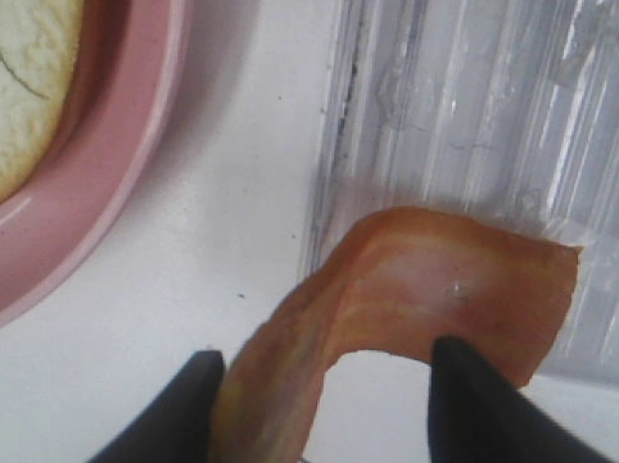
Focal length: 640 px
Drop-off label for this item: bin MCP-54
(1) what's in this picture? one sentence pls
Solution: A reddish-brown strip that looks like bacon lies partly on a clear ridged plastic tray near dark gripper fingers, with a pink dish holding a bread-like item at the left.
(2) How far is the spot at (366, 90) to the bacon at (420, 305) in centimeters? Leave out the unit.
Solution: 6
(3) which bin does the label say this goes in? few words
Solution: Bin MCP-54
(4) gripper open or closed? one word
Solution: Open
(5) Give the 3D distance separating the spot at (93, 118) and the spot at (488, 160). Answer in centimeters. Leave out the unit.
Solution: 10
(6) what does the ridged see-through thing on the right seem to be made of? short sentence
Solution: It looks like clear plastic.
